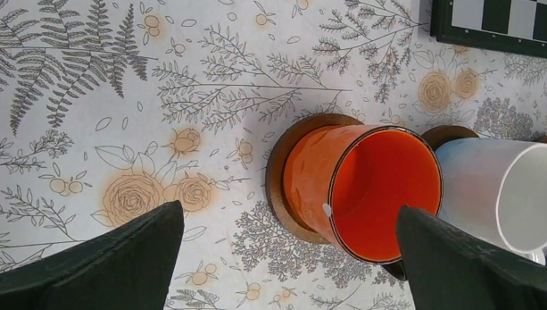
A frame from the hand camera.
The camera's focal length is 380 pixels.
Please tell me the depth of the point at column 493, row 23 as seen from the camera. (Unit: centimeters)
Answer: 34.6 cm.
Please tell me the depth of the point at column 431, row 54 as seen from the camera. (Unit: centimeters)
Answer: 35.0 cm.
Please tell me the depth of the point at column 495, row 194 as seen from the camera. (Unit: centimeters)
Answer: 26.8 cm.
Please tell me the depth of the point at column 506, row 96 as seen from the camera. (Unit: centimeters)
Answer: 39.0 cm.
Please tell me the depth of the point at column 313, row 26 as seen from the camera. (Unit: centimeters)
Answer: 30.7 cm.
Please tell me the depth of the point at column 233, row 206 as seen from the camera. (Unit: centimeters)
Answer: 30.0 cm.
